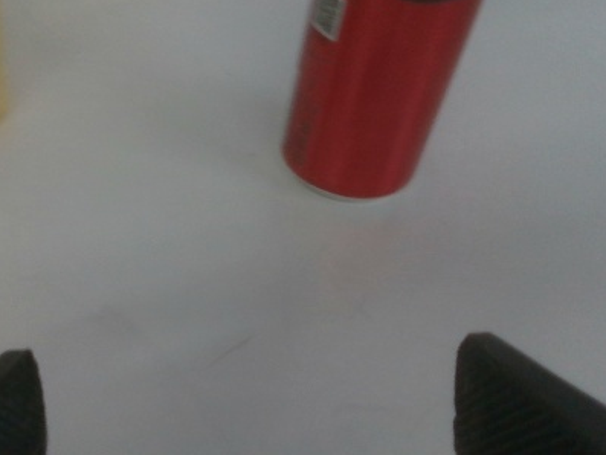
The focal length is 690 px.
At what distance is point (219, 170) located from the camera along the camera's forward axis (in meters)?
0.284

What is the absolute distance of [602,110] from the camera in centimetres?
37.8

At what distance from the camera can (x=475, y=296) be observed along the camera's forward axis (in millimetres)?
254

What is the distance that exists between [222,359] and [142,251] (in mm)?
54

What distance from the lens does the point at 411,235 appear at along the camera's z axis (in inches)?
10.80

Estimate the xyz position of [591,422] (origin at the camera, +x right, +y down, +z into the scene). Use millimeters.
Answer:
(36, 24, 91)

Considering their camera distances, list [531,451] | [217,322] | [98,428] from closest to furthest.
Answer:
[531,451], [98,428], [217,322]

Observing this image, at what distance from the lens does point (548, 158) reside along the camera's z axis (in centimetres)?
33.4

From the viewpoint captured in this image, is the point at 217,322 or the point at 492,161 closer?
the point at 217,322

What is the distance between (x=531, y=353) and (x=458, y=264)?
0.043 m

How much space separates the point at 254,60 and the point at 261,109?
0.154 ft

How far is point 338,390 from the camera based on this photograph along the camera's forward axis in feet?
0.695

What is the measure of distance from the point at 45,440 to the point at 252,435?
86 millimetres

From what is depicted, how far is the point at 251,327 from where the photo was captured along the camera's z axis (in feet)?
0.733

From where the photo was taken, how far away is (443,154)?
32.2 centimetres

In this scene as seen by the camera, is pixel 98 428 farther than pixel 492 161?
No

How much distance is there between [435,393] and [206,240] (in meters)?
0.094

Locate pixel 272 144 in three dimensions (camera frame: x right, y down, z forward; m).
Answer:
(-0.013, -0.037, 0.306)

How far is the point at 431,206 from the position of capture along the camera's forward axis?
0.291 m

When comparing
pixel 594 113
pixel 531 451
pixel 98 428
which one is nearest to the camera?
pixel 531 451

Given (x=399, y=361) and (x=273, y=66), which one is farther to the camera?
(x=273, y=66)

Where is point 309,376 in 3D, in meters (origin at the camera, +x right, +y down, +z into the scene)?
(0.002, 0.046, 0.214)

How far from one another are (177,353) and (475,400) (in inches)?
4.58
